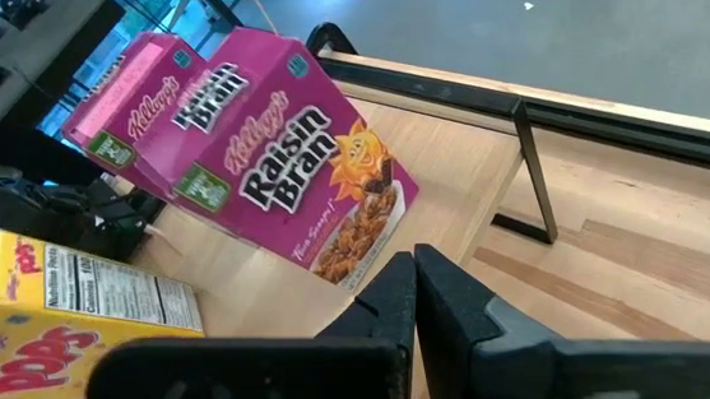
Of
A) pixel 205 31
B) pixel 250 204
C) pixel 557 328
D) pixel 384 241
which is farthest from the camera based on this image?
pixel 205 31

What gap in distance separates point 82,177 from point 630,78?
1.550 metres

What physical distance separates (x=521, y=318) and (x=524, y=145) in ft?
0.572

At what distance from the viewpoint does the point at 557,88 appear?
54.28 inches

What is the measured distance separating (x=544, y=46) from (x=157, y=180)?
1652 mm

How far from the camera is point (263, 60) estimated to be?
6.00 inches

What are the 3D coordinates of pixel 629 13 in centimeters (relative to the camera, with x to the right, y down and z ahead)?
(96.3, -65.4, 138.8)

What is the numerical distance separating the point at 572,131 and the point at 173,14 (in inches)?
125.58

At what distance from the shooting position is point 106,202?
2.107ft

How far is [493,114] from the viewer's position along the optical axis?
207 mm

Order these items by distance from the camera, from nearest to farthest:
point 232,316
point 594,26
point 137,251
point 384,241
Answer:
point 384,241, point 232,316, point 137,251, point 594,26

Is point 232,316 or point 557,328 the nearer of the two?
point 232,316

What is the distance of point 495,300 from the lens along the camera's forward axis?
0.237ft

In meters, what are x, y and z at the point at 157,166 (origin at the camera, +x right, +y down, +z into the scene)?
(-0.070, -0.012, 0.148)

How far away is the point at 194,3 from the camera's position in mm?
2912

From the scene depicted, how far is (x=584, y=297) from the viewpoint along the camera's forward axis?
0.306 meters

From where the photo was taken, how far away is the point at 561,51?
1.452 meters

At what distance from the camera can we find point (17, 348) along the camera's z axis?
192mm

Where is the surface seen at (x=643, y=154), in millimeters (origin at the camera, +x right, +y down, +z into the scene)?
(239, -37, 330)

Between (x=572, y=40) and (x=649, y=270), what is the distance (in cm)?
143.6

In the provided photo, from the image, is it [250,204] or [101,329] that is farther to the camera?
[101,329]

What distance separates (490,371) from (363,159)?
0.501 feet
